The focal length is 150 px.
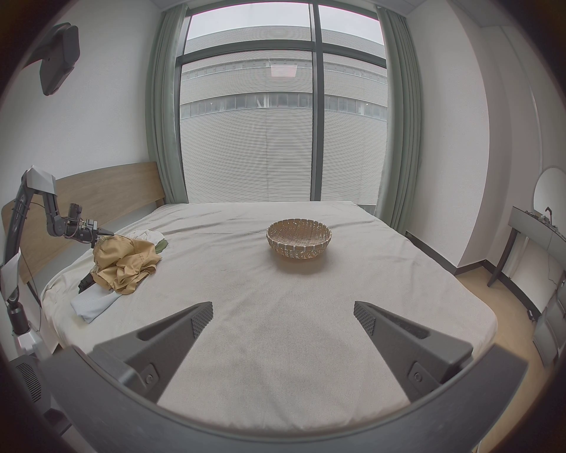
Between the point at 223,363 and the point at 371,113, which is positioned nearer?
the point at 223,363

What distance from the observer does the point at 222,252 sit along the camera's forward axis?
2.086 ft

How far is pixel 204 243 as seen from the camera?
70.0cm

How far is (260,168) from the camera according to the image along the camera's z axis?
1.454 meters

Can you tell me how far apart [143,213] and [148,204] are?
0.380 ft

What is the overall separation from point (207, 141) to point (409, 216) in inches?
90.39

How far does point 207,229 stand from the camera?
2.793ft

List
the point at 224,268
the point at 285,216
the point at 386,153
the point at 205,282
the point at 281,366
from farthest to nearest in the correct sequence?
the point at 386,153 > the point at 285,216 > the point at 224,268 > the point at 205,282 > the point at 281,366

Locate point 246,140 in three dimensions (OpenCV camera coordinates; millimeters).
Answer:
(-344, -840, 1339)

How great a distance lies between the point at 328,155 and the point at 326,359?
1.481 metres

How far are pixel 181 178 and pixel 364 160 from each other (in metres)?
1.847

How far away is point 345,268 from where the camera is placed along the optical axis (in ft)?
1.748

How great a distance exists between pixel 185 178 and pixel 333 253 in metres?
1.613

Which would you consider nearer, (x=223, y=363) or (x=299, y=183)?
(x=223, y=363)

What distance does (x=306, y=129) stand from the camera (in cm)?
133.3

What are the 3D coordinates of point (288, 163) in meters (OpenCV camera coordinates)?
(0.063, -0.639, 1.454)

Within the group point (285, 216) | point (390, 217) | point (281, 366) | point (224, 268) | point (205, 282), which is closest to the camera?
point (281, 366)

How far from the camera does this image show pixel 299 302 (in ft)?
1.319

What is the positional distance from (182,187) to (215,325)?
4.938ft

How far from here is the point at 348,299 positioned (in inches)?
15.69

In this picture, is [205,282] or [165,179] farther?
[165,179]

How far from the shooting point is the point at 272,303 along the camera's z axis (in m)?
0.398

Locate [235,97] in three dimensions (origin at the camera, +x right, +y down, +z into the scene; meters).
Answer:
(-0.457, -1.248, 1.162)
